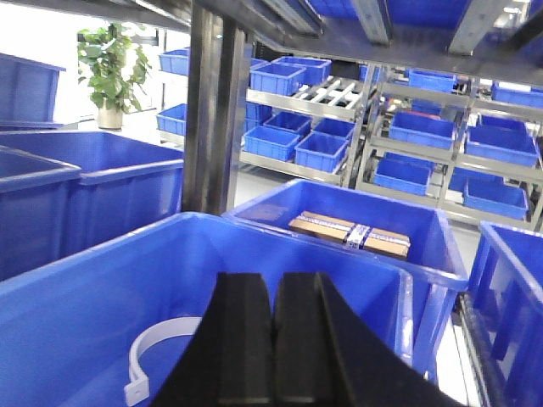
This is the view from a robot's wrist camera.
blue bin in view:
Yes
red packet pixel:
No red packet in this image
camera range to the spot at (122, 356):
509 mm
